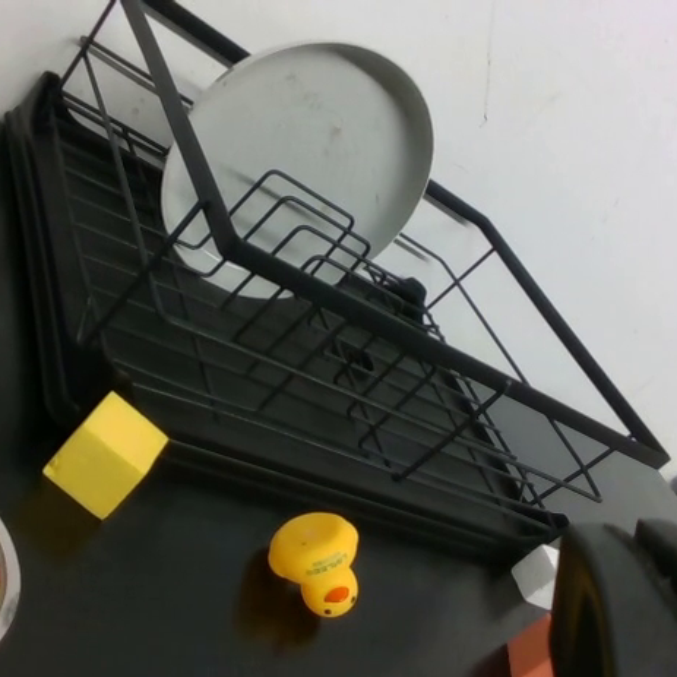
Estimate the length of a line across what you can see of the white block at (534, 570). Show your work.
Physical size ~ 3.8 cm
Edge pixels: (530, 602), (537, 548)
Size in the image = sqrt((537 - 530)**2 + (602 - 548)**2) = 54 px
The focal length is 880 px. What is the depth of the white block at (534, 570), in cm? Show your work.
Distance from the camera = focal length * physical size / size in the image = 880 * 3.8 / 54 = 61.9 cm
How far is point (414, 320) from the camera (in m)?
0.885
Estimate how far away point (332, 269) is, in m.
0.668
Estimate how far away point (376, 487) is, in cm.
55.4
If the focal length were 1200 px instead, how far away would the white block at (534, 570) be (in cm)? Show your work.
Distance from the camera = focal length * physical size / size in the image = 1200 * 3.8 / 54 = 84.4 cm
